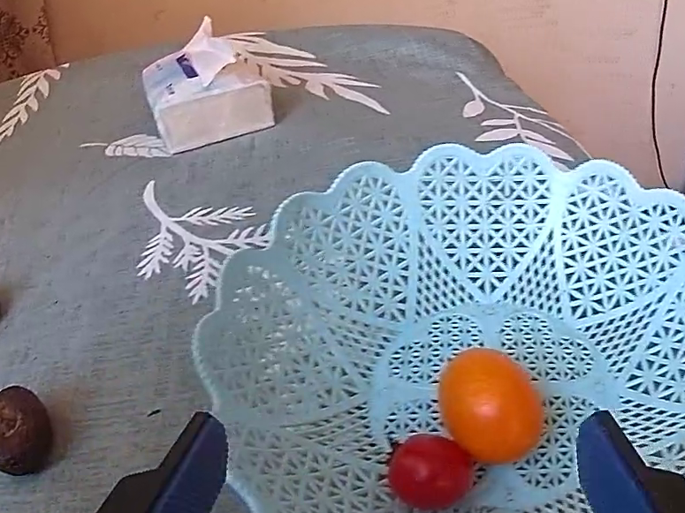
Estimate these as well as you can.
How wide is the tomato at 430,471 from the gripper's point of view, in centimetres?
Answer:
2.8 centimetres
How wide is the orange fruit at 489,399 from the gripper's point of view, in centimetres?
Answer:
3.3 centimetres
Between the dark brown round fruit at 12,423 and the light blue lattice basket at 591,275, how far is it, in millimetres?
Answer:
270 millimetres
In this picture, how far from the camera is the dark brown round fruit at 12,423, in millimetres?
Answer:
183 millimetres
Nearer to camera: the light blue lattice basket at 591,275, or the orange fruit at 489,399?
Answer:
the orange fruit
